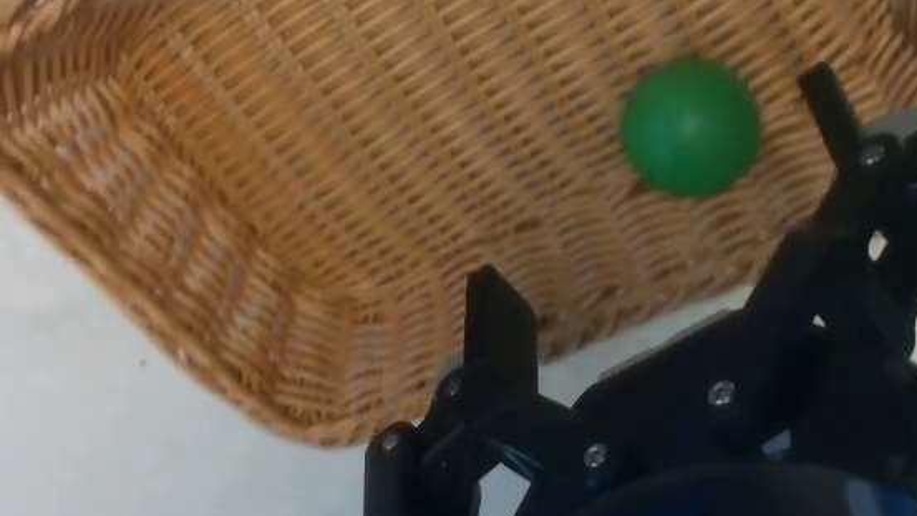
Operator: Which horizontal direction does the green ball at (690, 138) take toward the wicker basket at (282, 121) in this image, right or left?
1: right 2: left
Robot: 2
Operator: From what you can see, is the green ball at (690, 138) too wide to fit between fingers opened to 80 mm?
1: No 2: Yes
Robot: 1
